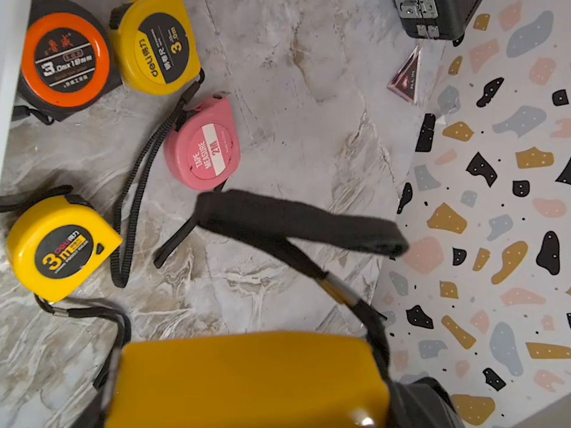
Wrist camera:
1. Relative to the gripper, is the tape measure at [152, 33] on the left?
Yes
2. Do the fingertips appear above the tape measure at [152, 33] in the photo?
No
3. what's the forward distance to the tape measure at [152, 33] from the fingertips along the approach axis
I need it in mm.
Approximately 188 millimetres
